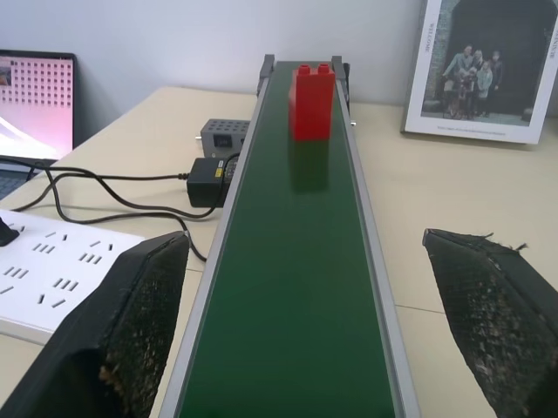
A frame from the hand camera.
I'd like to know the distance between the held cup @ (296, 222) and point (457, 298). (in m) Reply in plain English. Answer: I can't see the held cup here.
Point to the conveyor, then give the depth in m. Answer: (302, 287), 0.178 meters
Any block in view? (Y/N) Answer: Y.
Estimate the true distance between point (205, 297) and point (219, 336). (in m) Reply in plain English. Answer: 0.024 meters
